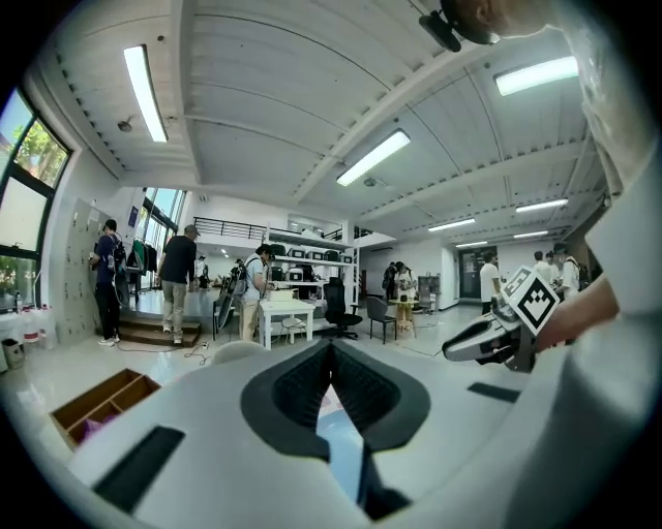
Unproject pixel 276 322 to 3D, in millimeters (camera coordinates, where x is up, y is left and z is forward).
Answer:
(-1124, 1005, 2766)

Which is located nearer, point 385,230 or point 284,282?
point 284,282

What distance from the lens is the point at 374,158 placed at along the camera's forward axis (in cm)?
162.9

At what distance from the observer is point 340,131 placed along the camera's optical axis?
1615 mm

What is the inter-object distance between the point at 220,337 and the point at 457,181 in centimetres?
498.1

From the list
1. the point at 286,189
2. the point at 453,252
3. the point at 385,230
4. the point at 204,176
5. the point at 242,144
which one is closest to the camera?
the point at 242,144

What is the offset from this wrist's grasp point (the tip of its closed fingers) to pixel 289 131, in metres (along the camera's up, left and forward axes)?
(1.744, 0.527, 1.497)

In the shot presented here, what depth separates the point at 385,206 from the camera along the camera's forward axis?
3566 mm

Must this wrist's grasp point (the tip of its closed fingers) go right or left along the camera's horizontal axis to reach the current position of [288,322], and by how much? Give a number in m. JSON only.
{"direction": "left", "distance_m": 0.598}

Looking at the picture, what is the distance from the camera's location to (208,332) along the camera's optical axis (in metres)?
2.306

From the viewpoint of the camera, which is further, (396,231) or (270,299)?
(396,231)

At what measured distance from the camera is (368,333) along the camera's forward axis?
10.014 ft

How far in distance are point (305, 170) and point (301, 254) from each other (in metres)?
1.509

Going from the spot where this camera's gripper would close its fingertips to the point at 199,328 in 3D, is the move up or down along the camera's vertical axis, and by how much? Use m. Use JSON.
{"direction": "down", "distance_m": 1.049}

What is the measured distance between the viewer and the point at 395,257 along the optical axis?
5785 millimetres

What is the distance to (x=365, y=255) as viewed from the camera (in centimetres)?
630.3

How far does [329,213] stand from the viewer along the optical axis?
381.0cm

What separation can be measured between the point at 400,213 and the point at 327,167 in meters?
2.607

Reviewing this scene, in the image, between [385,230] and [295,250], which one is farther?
[385,230]

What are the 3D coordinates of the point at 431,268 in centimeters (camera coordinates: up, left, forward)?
(-16.0, -369.8, 507.7)

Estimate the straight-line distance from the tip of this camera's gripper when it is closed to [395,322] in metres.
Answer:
3.036

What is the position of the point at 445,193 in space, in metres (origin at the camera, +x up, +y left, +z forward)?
(1.481, -2.433, 2.689)

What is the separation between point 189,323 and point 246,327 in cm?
135.1

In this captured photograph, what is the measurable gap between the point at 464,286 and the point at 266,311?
7.192 metres

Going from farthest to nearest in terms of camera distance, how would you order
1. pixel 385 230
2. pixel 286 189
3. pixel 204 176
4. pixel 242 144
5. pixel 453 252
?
pixel 453 252 > pixel 385 230 > pixel 286 189 > pixel 204 176 > pixel 242 144

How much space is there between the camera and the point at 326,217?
3776 millimetres

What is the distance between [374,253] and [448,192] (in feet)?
11.904
